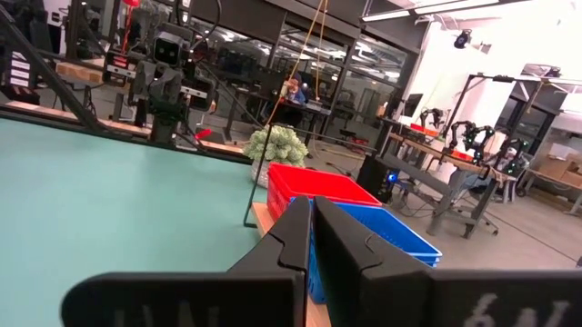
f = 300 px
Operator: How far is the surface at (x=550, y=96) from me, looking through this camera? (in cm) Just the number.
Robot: 388.9
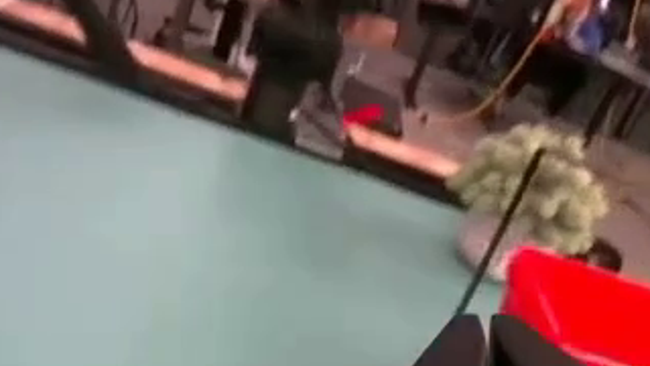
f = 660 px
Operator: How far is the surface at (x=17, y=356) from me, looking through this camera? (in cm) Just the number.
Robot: 34.3
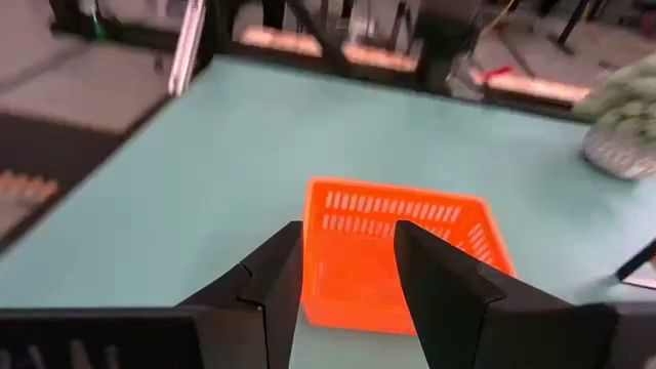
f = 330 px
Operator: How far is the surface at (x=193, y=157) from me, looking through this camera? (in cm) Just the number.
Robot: 36.0
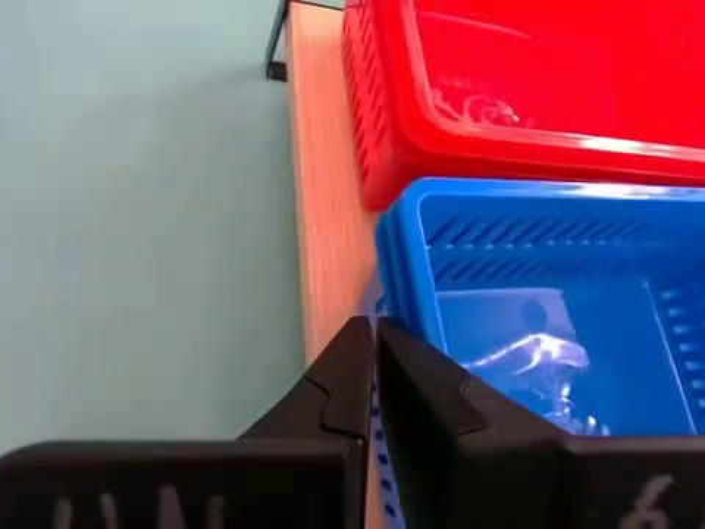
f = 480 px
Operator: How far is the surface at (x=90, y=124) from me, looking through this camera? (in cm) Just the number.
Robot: 19.8
